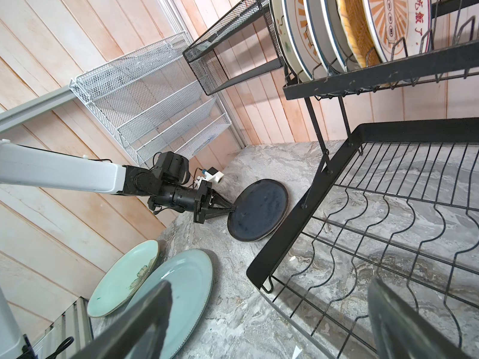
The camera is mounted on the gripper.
Seen from the hand camera, aiming at the cream plate at (397, 19) calls for a shift up.
From the hand's current position, the cream plate at (397, 19) is to the right.
The forward offset of the cream plate at (397, 19) from the gripper's fingertips along the gripper's axis is 0.23 m.
